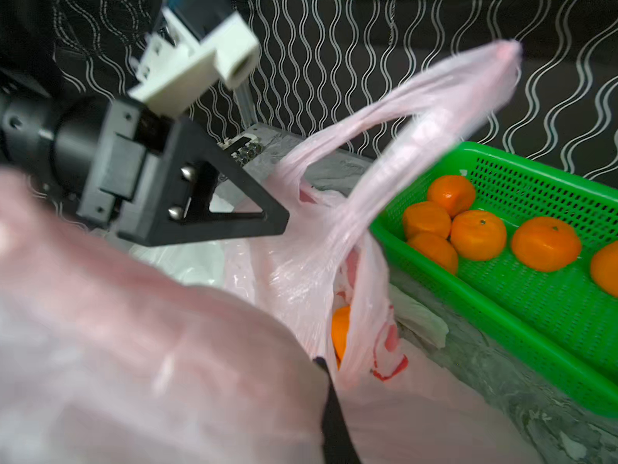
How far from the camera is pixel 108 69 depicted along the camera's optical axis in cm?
54.8

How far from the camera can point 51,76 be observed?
0.148 m

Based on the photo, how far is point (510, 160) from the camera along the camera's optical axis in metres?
0.411

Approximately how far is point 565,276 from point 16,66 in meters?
0.601

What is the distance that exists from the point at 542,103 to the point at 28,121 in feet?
1.941

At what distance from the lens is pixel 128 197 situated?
0.131m

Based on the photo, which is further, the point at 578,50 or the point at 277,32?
the point at 277,32

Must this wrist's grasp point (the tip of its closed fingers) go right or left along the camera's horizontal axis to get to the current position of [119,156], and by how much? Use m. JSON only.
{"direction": "left", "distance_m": 0.095}

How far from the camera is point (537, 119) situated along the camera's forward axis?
0.411 meters

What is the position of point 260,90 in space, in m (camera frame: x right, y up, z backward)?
(-0.144, 0.395, -0.770)

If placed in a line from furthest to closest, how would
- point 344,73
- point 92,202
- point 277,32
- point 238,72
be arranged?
point 277,32
point 344,73
point 238,72
point 92,202

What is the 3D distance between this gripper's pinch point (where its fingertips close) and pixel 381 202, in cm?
11.0

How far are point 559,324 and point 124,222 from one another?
0.486 metres

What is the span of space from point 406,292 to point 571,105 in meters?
0.358

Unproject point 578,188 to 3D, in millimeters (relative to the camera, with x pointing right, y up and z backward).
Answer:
(383, 58, -363)

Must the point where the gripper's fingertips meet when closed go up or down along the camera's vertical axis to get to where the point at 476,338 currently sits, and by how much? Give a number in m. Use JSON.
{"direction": "down", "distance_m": 0.082}

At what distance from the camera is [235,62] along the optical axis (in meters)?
0.161

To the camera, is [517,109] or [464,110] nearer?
[464,110]

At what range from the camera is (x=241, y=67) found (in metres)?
0.173

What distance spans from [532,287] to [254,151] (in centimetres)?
62.8

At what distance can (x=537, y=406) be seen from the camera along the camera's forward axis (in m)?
0.291

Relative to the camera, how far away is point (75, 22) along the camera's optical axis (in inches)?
19.05

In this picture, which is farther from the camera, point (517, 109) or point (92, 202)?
point (517, 109)

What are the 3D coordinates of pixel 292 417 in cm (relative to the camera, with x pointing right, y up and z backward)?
(-0.4, -4.5, -6.8)

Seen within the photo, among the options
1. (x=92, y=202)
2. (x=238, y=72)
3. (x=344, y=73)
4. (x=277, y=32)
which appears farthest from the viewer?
(x=277, y=32)

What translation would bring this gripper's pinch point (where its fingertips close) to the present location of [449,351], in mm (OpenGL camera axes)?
(181, -95, -240)

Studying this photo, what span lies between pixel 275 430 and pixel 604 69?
549mm
